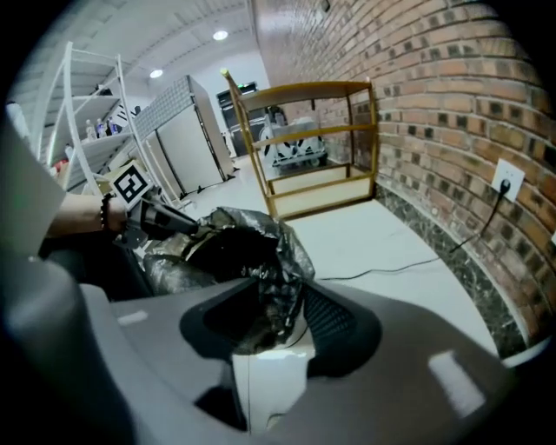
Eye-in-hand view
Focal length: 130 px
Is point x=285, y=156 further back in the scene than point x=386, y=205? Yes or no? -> yes
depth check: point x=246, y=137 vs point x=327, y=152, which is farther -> point x=327, y=152
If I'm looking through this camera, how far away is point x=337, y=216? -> approximately 27.7 inches
